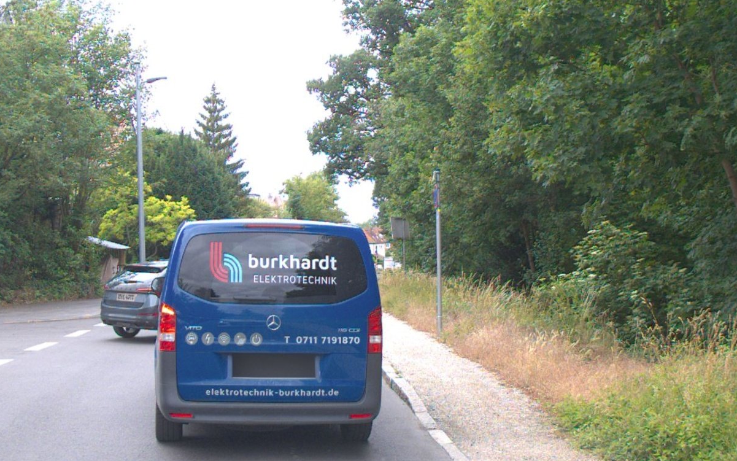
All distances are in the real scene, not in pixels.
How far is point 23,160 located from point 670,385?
29431mm

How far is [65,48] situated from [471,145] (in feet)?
46.5

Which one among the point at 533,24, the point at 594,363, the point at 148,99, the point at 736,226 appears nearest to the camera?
the point at 594,363

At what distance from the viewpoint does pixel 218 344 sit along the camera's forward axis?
24.6 ft

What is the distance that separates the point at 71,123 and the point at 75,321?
826 cm

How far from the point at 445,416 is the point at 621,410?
1946 mm

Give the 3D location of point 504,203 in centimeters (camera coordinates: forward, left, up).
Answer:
(2325, -312, 60)

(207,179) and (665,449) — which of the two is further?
(207,179)

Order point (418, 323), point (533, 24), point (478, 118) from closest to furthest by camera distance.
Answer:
1. point (533, 24)
2. point (418, 323)
3. point (478, 118)

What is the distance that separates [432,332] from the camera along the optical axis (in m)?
18.7

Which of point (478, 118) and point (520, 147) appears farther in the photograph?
point (478, 118)

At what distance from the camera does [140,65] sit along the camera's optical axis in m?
32.8

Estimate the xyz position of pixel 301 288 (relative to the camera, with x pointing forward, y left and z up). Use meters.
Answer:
(7.61, 0.52, -0.42)

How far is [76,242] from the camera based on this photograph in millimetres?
33428

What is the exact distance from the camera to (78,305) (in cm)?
2926

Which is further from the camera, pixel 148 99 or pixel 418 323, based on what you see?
pixel 148 99

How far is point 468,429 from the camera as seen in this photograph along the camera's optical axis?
919 cm

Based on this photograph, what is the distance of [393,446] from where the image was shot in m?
8.25

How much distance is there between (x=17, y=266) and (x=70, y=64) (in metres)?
7.20

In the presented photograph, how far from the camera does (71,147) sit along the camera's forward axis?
2962 centimetres

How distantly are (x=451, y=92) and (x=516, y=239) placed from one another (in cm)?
618

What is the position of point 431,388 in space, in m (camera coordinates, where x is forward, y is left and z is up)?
(11.41, -0.72, -1.73)

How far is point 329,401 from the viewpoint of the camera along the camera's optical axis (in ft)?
25.0
